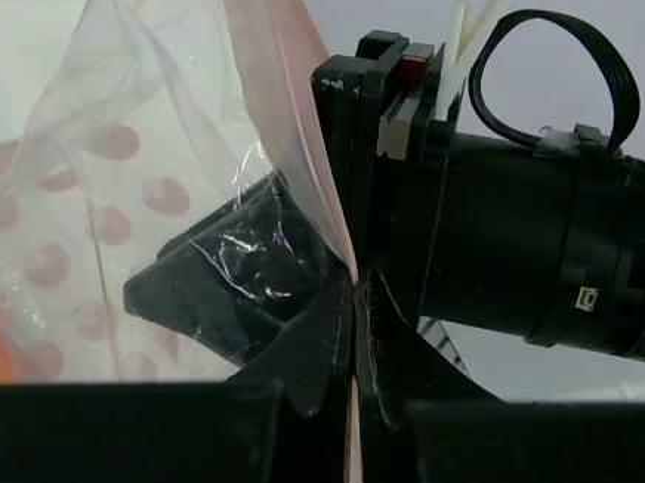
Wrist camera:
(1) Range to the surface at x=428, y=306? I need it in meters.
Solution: 0.161m
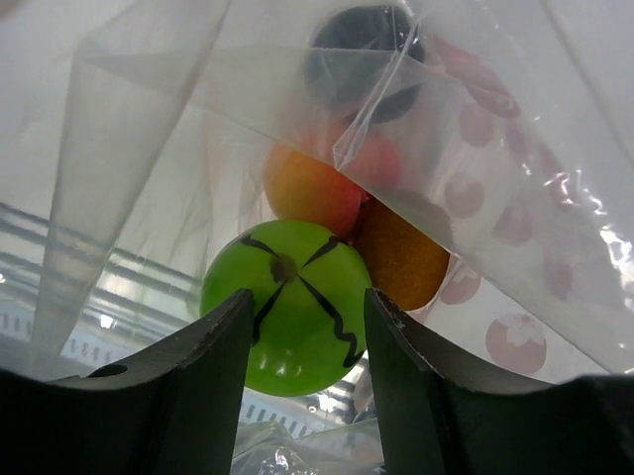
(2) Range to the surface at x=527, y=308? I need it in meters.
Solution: 0.298m
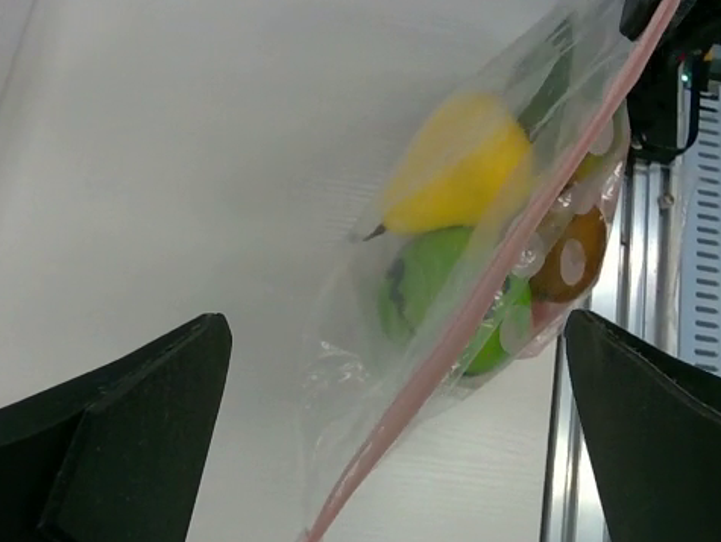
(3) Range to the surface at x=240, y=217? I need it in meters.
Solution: 0.446m
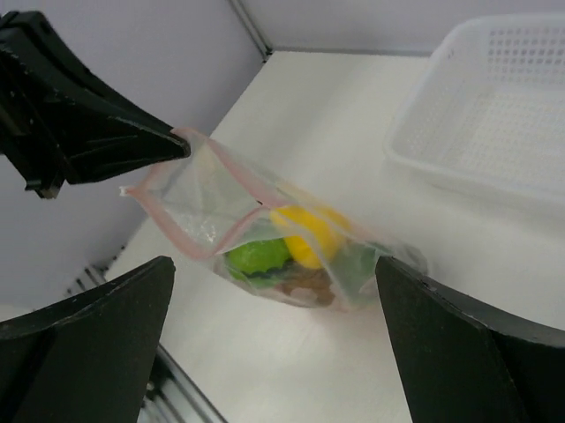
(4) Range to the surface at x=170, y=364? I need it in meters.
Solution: 0.569m
